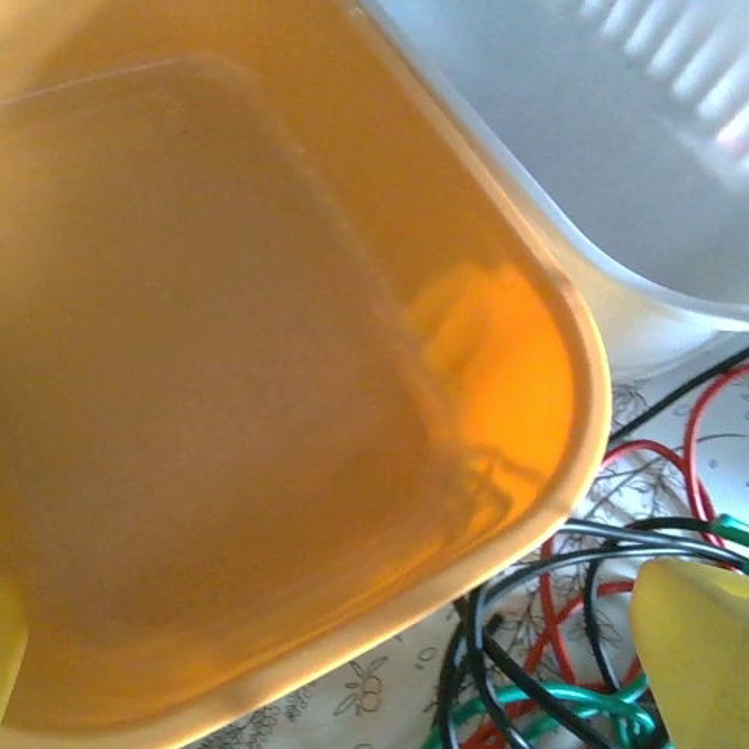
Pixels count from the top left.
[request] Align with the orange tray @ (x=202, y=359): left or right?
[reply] left
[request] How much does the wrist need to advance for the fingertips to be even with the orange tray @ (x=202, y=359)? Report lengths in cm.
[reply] about 11.1 cm
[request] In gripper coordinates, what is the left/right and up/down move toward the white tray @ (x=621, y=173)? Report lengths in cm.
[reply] right 12.5 cm, up 3.8 cm
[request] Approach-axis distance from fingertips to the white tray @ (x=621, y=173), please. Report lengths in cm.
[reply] about 19.2 cm
